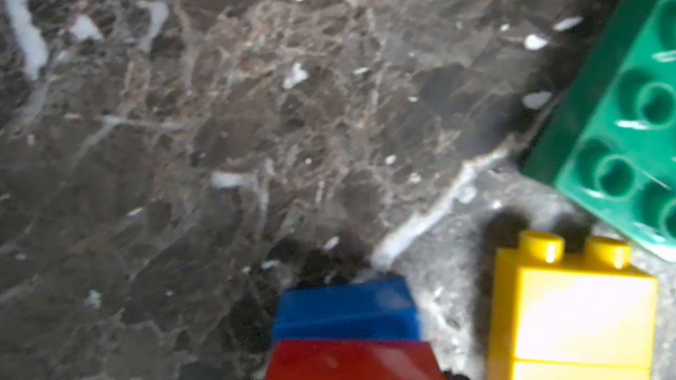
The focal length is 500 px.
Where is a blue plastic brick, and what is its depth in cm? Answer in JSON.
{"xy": [367, 309], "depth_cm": 10.9}
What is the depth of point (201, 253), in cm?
12.4
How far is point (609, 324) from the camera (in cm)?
11.1
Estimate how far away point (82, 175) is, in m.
0.12
